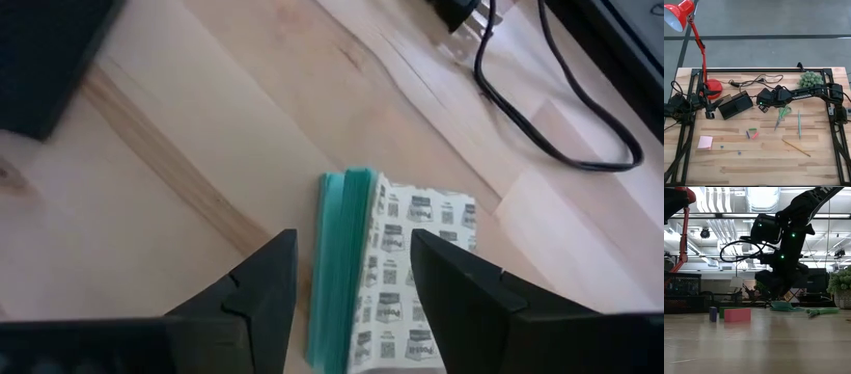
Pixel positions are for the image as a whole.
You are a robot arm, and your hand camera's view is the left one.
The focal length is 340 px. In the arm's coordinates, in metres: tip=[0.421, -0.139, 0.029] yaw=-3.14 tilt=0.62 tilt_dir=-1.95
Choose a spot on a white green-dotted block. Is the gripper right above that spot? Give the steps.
White green-dotted block: at (399, 259)
Where the gripper would land: (341, 243)
Error right in the picture ~ 0.029 m
Error up in the picture ~ -0.006 m
Picture right, in the arm's axes = (cos(yaw), sin(yaw)) = (cos(-3.14), sin(-3.14)) = (-1.000, -0.002)
Picture up, in the arm's axes = (-sin(yaw), cos(yaw)) = (0.002, -1.000)
Move = error right * picture right + error up * picture up = 0.029 * (-1.000, -0.002) + (-0.006) * (0.002, -1.000) = (-0.029, 0.006) m
New position = tip + move = (0.421, -0.139) + (-0.029, 0.006) = (0.392, -0.133) m
Length of the move = sqrt((-0.029)**2 + 0.006**2) = 0.030 m
Lined up (within 0.02 m)? 0.030 >= 0.02, so no
